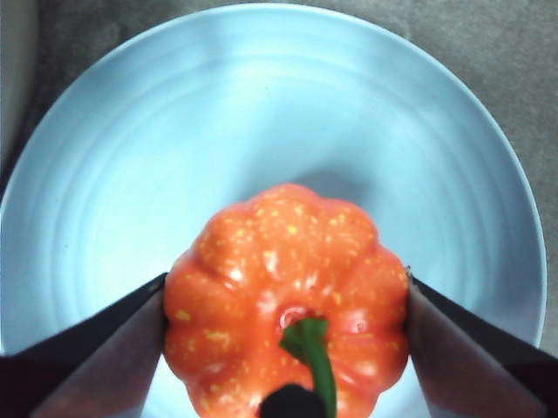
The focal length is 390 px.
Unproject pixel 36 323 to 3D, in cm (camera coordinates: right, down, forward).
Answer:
(-10.1, 4.7, 16.0)

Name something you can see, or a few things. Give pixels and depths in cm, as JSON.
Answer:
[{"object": "orange pumpkin", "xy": [288, 296], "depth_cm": 10.6}, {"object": "blue plate", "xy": [131, 131], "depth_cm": 16.3}]

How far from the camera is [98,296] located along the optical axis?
0.555ft

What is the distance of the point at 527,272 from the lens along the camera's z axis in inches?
5.75

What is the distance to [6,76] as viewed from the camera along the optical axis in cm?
13.0

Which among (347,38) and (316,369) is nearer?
(316,369)

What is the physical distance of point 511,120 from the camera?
0.17m

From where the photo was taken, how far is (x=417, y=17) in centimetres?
16.9

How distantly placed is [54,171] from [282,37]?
0.10m

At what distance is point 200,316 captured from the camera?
0.10 metres

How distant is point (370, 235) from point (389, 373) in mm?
38

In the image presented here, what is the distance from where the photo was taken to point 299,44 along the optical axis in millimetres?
153

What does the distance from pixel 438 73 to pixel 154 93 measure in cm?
10.9

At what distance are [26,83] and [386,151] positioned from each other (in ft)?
0.46

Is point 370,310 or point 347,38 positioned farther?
point 347,38

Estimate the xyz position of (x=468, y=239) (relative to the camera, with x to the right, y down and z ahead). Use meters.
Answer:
(0.075, 0.013, 0.161)

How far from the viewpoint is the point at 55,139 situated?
151 millimetres

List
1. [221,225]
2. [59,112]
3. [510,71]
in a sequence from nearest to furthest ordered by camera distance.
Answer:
[221,225], [59,112], [510,71]
